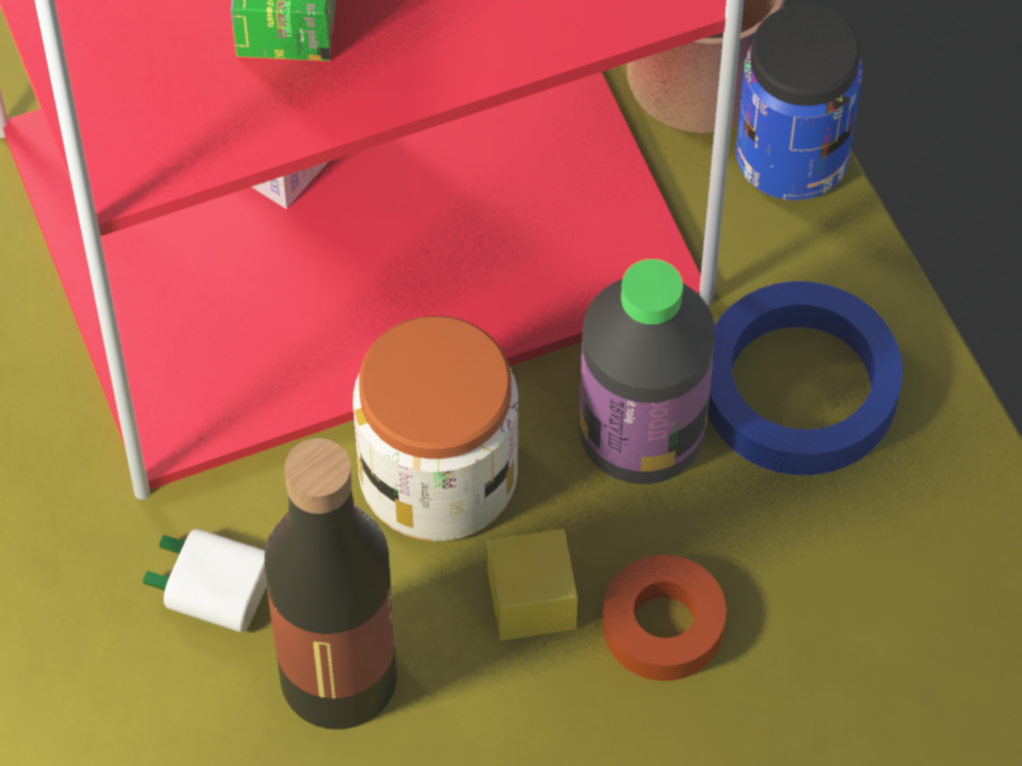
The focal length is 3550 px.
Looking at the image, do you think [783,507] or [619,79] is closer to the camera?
[783,507]

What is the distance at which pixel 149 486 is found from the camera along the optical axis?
6.129 ft

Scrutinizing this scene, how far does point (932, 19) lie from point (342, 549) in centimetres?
159.6

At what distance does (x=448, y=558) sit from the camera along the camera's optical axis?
1.85 m

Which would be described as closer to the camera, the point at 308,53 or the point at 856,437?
the point at 308,53

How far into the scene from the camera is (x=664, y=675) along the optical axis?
1.81m

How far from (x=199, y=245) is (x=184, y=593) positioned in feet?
0.71

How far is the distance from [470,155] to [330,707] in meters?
0.35

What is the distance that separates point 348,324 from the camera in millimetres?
1908

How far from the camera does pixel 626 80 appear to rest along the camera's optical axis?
2.00m

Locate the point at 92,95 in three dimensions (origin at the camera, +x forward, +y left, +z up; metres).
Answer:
(1.672, 0.197, 0.135)

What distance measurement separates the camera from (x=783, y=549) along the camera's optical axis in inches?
73.05

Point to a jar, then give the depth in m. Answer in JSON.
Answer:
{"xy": [798, 102], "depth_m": 1.872}

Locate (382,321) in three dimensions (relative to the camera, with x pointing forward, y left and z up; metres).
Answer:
(1.909, 0.069, 0.033)

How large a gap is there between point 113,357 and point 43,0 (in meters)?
0.30

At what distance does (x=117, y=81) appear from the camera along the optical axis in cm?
167.6

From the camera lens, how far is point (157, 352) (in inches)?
74.80

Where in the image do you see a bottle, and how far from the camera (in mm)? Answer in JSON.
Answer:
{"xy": [646, 375], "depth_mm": 1779}

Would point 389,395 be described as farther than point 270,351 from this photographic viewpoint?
No
